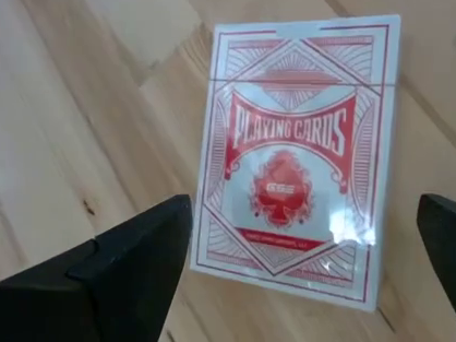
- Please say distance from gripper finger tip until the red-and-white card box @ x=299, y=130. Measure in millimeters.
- 27 mm
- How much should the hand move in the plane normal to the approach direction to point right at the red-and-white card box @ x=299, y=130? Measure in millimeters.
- 3 mm to the left / 21 mm up
